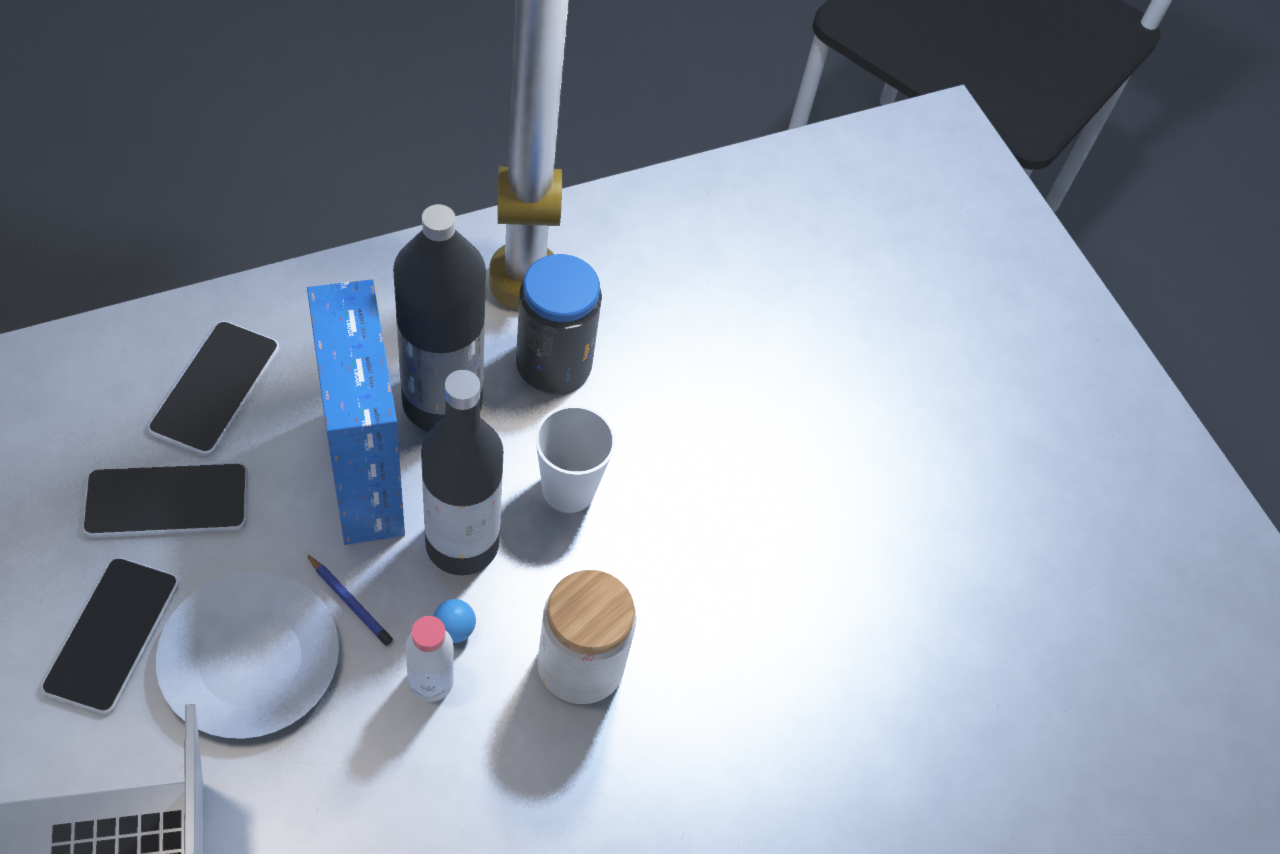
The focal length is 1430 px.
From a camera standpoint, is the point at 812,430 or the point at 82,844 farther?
the point at 812,430

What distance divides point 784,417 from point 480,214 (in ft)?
1.442

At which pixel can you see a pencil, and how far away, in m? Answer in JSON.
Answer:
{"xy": [351, 601], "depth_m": 1.425}

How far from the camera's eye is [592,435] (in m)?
1.485

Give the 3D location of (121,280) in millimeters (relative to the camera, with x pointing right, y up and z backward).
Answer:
(-870, 246, -2405)

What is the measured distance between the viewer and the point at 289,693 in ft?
4.504

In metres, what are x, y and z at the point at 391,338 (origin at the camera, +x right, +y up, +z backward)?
(-0.278, 0.099, -1.604)

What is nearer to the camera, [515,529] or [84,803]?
[84,803]

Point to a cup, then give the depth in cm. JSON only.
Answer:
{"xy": [575, 451], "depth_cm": 151.6}

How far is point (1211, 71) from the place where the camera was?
2.957m

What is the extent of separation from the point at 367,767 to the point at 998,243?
0.982 m

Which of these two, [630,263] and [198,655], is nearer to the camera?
[198,655]

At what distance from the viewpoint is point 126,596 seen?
1.405 m

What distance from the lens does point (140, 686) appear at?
1368 mm

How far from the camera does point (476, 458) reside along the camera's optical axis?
129.1cm

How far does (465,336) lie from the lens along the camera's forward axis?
4.615 ft

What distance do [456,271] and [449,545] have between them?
271 millimetres

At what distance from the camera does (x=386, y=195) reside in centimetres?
255.9

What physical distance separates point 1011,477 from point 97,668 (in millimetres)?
973
